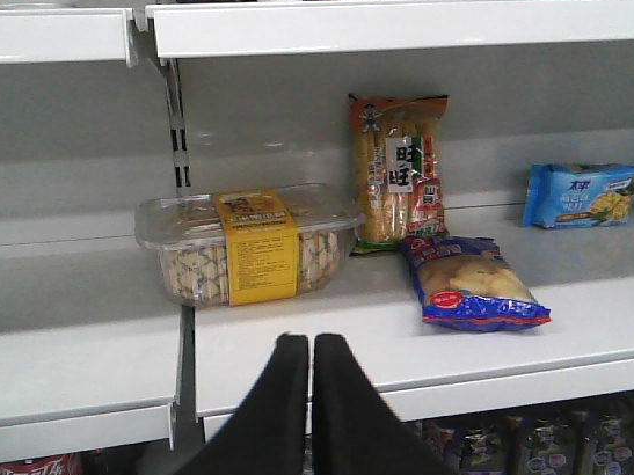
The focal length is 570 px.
> Any idea how far the biscuit tub at [249, 246] is from the snack bag at [467, 284]?
22.4 cm
> Please tell me the depth of the snack bag at [467, 284] as seen from the camera.
It's 58.1 cm away.
> Which is farther out, point [507, 342] or point [36, 278]?
point [36, 278]
> Is the biscuit tub at [249, 246] at a shallower depth than point [543, 141]?
yes
> As seen in the photo, which lies farther from the camera: point [240, 371] or point [130, 103]?
Point [130, 103], I'd say.
> distance from camera to point [573, 234]?
Maybe 79.0 cm.
> Along the viewing direction, how far away is point [621, 346]?
I'd say 53.6 cm.
> Distance, point [240, 371] to point [573, 234]?
52.3 cm
